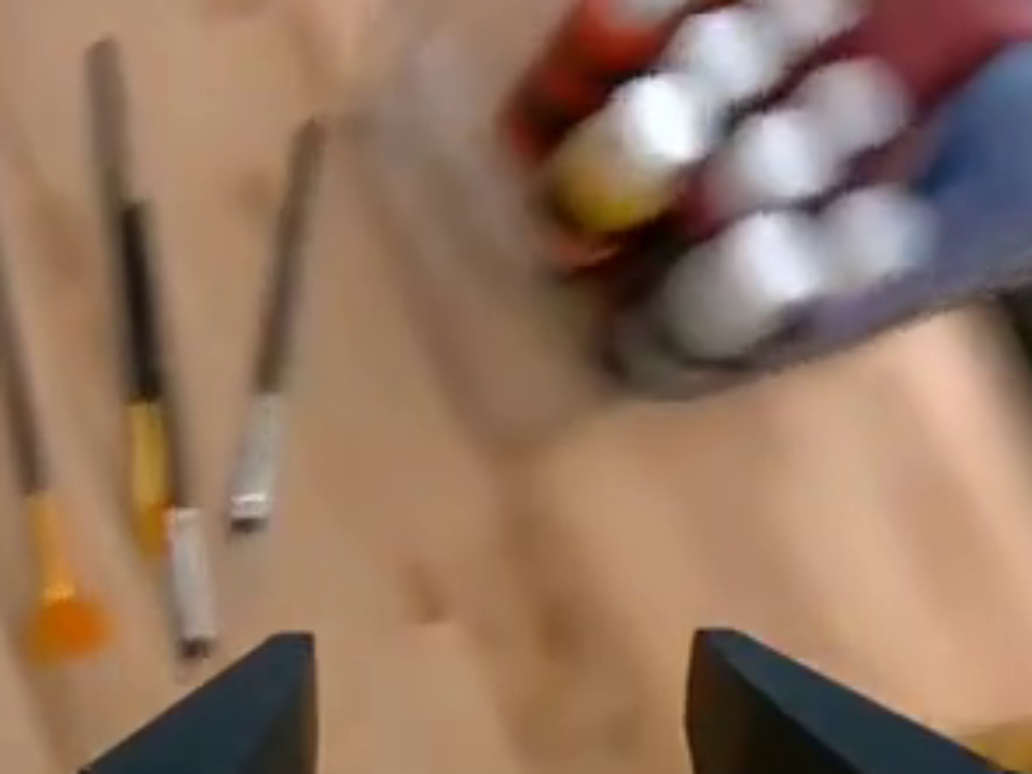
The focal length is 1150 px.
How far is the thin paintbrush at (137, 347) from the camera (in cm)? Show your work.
Actual size ≈ 20.5 cm
Endpoints: (87, 53), (191, 657)
Apparent size = sqrt((191 - 87)^2 + (657 - 53)^2) = 613 px
Depth = focal length * actual size / apparent size = 1150 * 20.5 / 613 = 38.5 cm
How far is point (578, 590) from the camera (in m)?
0.39
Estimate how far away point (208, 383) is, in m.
0.37
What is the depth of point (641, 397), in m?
0.42
